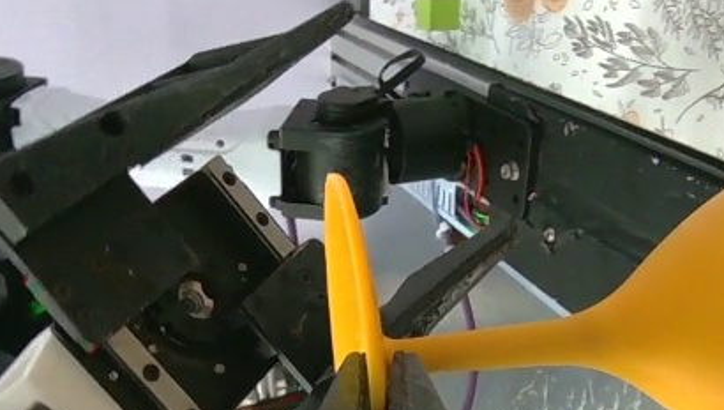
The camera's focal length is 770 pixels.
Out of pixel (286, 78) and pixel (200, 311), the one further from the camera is pixel (286, 78).
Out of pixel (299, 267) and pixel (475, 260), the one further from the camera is pixel (299, 267).
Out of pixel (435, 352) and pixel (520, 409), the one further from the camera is pixel (520, 409).
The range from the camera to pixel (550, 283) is 51.1 cm.
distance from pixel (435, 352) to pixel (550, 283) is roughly 38.4 cm
